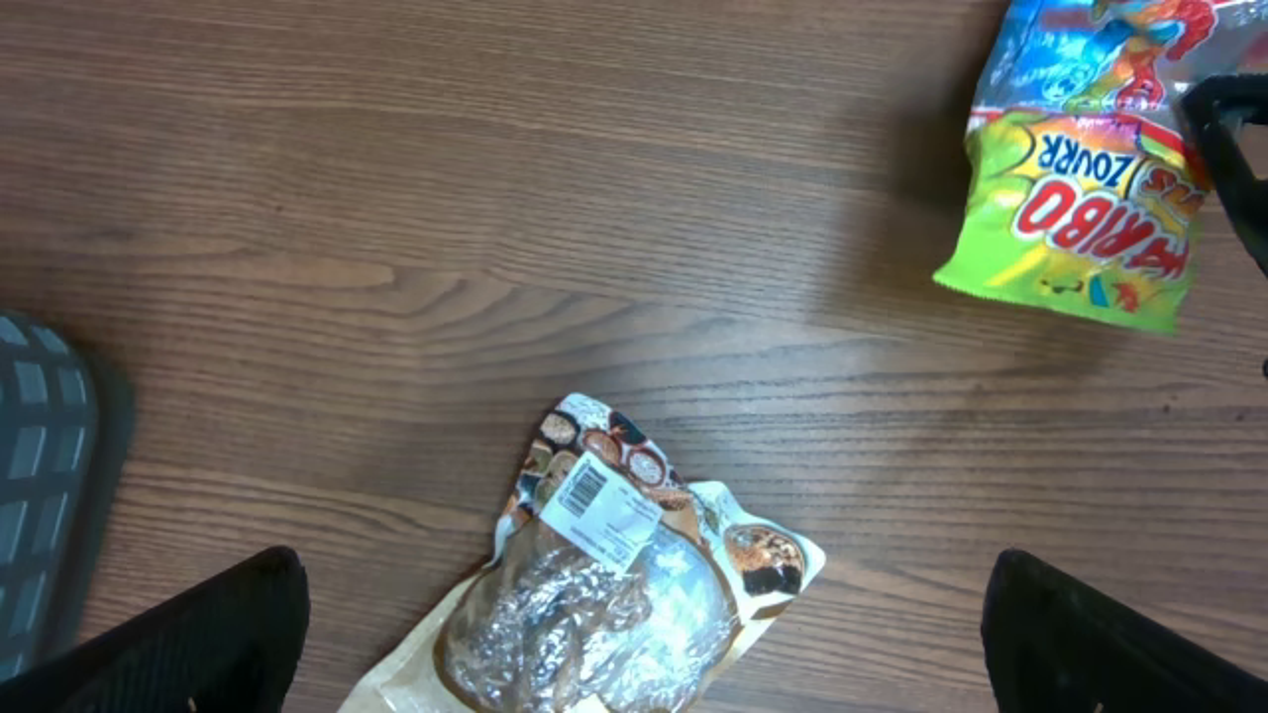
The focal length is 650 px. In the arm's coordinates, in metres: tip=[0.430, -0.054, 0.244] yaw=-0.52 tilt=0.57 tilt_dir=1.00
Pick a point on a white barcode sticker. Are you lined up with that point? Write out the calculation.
White barcode sticker: at (601, 513)
Spot straight below the gripper: (621, 477)
Gap right in the picture ≈ -0.010 m
Gap up in the picture ≈ -0.017 m
Picture right, in the arm's axes = (cos(yaw), sin(yaw)) = (cos(-0.52), sin(-0.52)) = (0.868, -0.497)
Picture up, in the arm's axes = (-sin(yaw), cos(yaw)) = (0.497, 0.868)
Move = gap right * picture right + gap up * picture up = -0.010 * (0.868, -0.497) + (-0.017) * (0.497, 0.868) = (-0.017, -0.010) m
Target = tip + move = (0.430, -0.054) + (-0.017, -0.010) = (0.413, -0.064) m
Distance to move = sqrt((-0.017)^2 + (-0.010)^2) = 0.01972 m
Lined up (within 0.02 m)? 0.01972 < 0.02, so yes
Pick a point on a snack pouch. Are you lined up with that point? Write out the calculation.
Snack pouch: at (636, 583)
Spot straight below the gripper: (621, 477)
Gap right in the picture ≈ 0.007 m
Gap up in the picture ≈ -0.049 m
Picture right, in the arm's axes = (cos(yaw), sin(yaw)) = (cos(-0.52), sin(-0.52)) = (0.868, -0.497)
Picture up, in the arm's axes = (-sin(yaw), cos(yaw)) = (0.497, 0.868)
Move = gap right * picture right + gap up * picture up = 0.007 * (0.868, -0.497) + (-0.049) * (0.497, 0.868) = (-0.018, -0.046) m
Target = tip + move = (0.430, -0.054) + (-0.018, -0.046) = (0.412, -0.100) m
Distance to move = sqrt((-0.018)^2 + (-0.046)^2) = 0.049 m
Lined up (within 0.02 m)? 0.049 >= 0.02, so no
